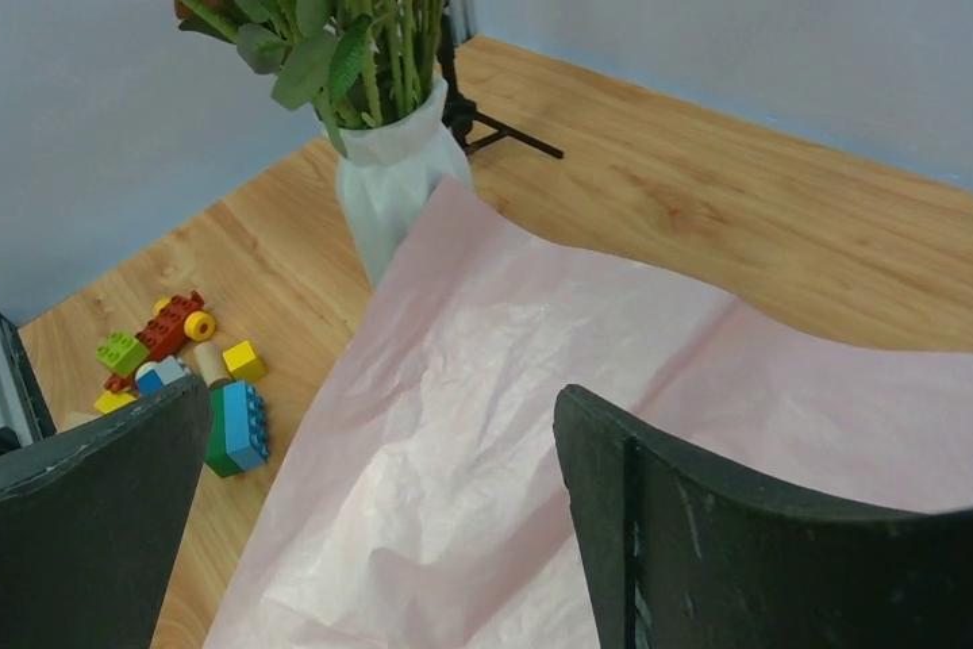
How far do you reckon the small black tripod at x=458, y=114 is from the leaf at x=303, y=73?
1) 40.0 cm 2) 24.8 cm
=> 1
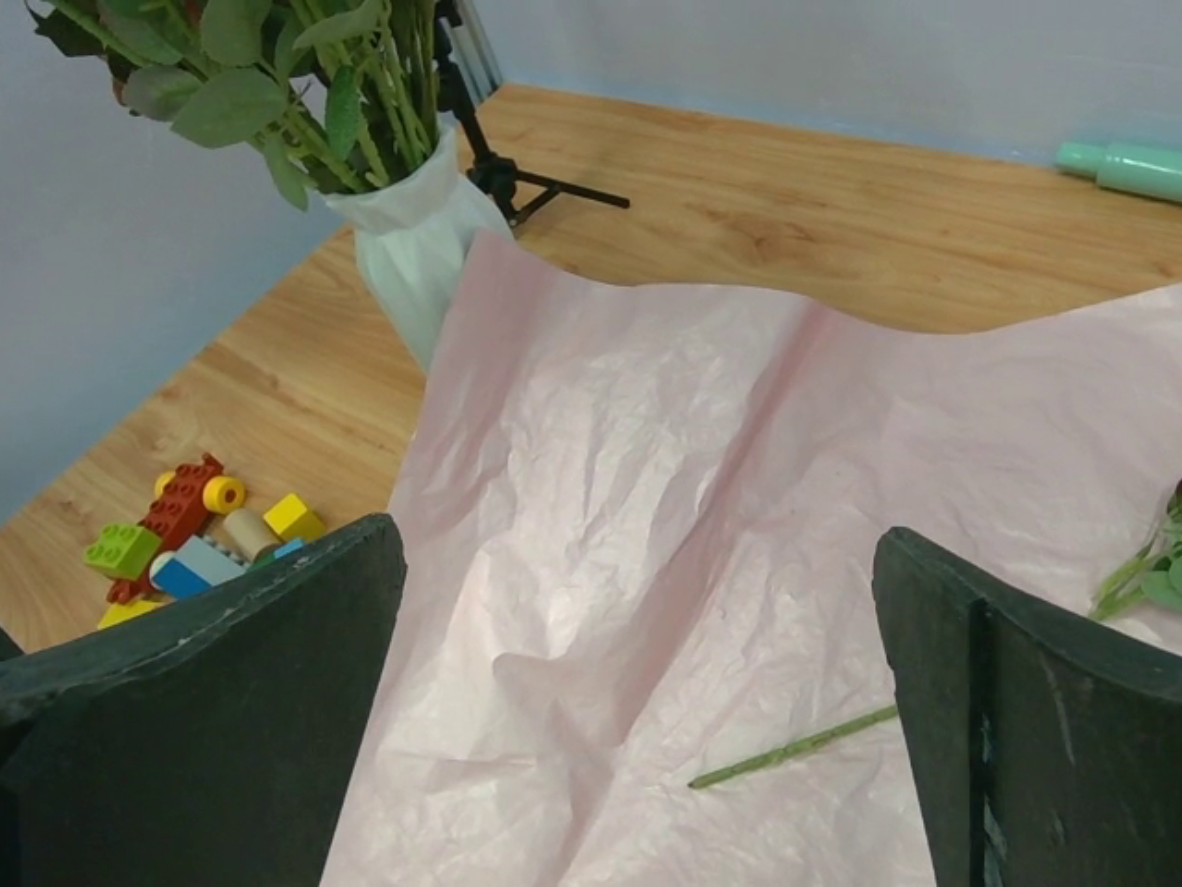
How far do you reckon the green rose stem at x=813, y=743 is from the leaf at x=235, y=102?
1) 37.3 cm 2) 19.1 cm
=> 1
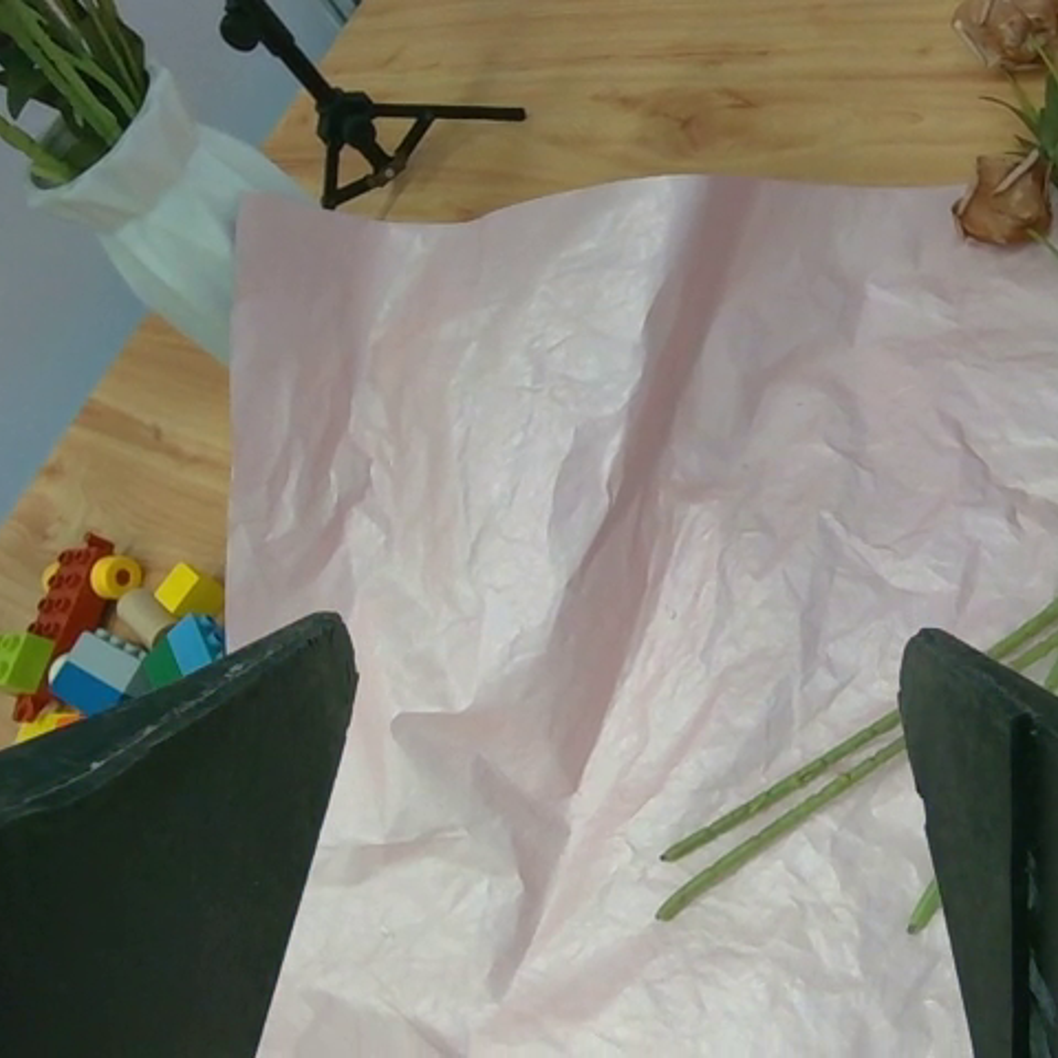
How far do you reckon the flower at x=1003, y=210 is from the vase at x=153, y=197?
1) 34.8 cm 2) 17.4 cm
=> 1
